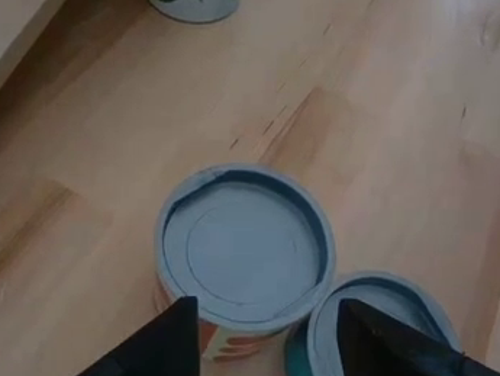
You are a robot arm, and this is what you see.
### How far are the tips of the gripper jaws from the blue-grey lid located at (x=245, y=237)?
0.070m

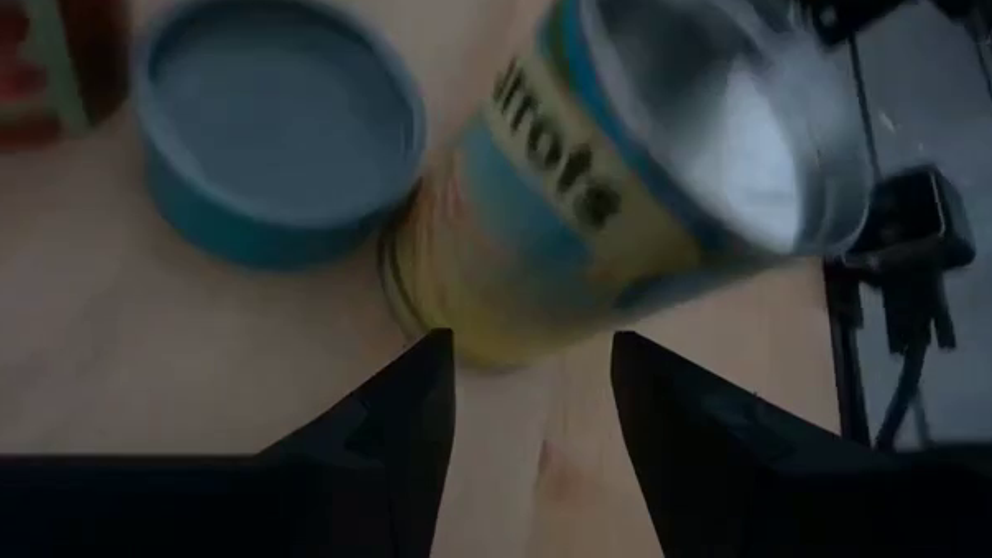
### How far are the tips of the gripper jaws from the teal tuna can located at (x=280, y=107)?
0.088m

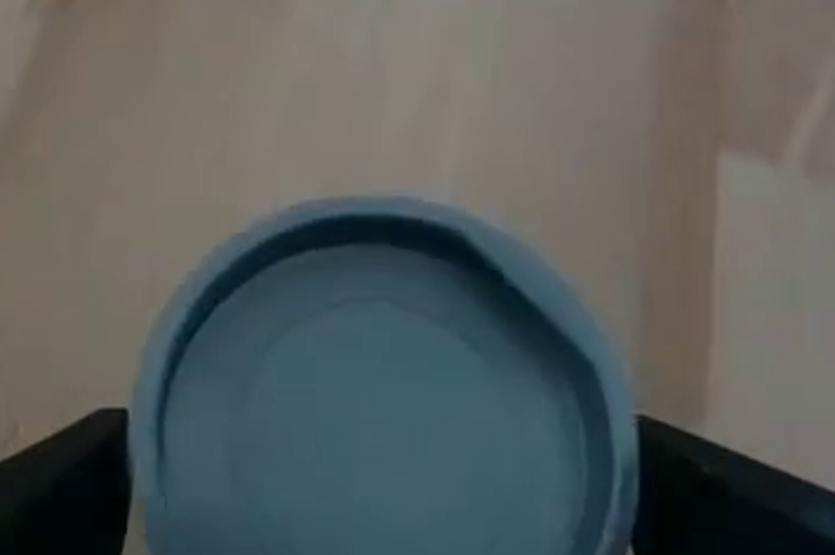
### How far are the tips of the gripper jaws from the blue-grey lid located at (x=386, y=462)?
0.007m

